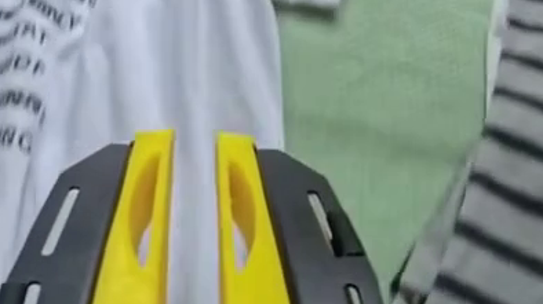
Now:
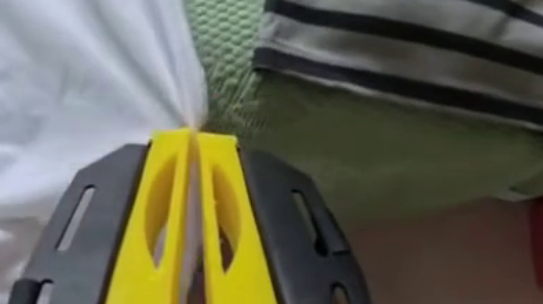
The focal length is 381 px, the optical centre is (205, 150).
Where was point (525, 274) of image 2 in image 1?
out of view
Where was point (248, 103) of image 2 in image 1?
out of view
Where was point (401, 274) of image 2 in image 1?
out of view
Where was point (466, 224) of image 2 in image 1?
out of view
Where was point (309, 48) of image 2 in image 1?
out of view
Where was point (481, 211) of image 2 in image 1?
out of view
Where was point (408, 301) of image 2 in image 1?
out of view
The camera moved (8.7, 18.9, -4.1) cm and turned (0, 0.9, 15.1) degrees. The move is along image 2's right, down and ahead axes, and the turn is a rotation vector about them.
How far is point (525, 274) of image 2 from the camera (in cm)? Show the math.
In image 1: out of view, so can't triangulate
Depth by eye ~ 57.7 cm
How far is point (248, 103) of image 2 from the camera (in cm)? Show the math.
In image 1: out of view, so can't triangulate
Depth by eye ~ 22.0 cm
